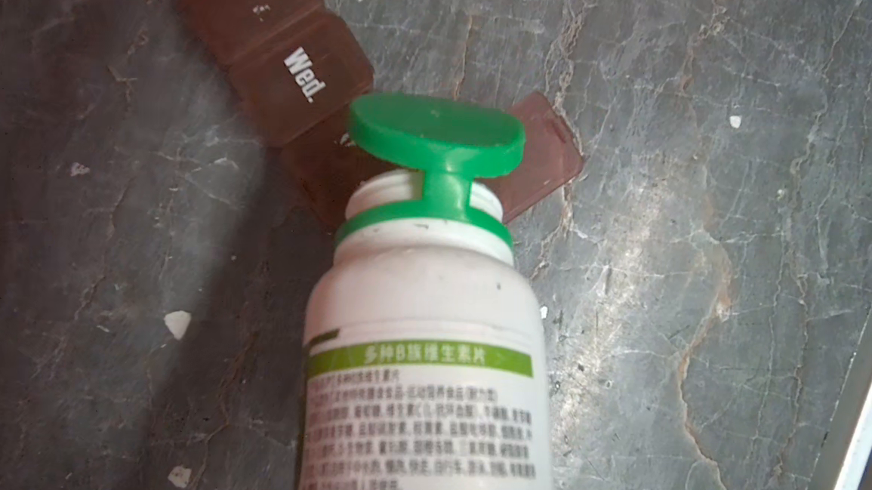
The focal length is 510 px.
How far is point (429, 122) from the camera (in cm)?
10.9
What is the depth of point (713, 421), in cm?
18.9
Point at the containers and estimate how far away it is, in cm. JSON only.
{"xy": [300, 71], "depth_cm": 16.1}
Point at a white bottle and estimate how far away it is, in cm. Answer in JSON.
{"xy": [421, 409], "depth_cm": 7.9}
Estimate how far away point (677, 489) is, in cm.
18.7
